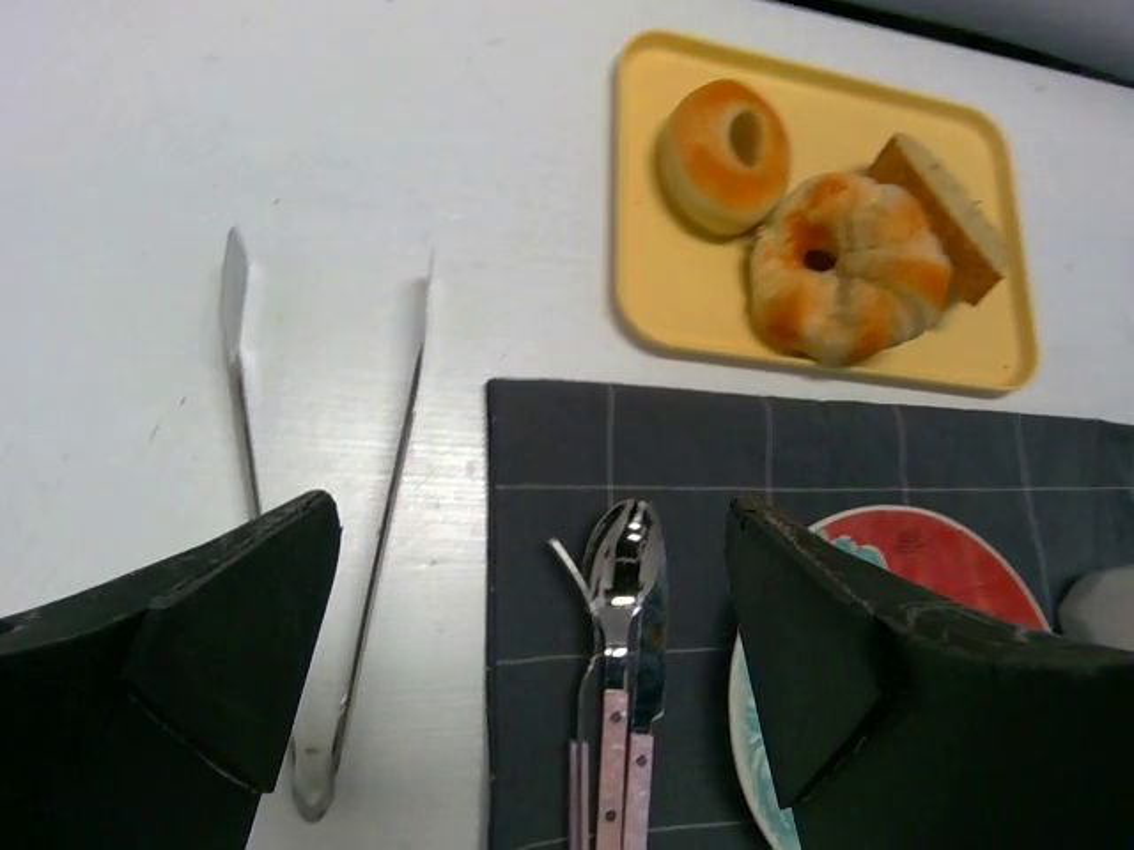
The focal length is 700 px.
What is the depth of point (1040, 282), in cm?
50.7
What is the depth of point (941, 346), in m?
0.465
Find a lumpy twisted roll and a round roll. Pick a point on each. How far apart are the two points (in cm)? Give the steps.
Lumpy twisted roll: pixel (851, 266), depth: about 39.4 cm
Round roll: pixel (723, 156), depth: about 40.7 cm
Gap in the image plane: about 9.7 cm
Depth gap = 40.7 - 39.4 = 1.3 cm
Total distance = sqrt(gap in the image plane^2 + depth gap^2) = sqrt(9.7^2 + 1.3^2) = 9.8 cm
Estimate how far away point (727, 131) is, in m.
0.413
